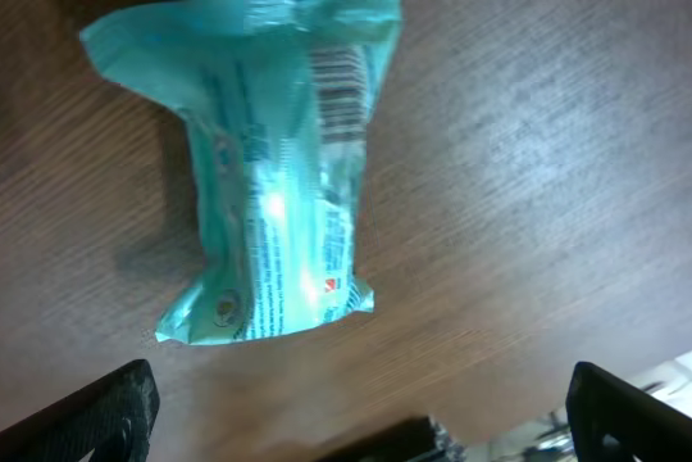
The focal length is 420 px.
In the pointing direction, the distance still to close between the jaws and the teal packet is 4.0 centimeters.
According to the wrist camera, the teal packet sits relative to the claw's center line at 6.5 centimeters up.
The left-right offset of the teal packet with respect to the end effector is 2.5 centimeters left.
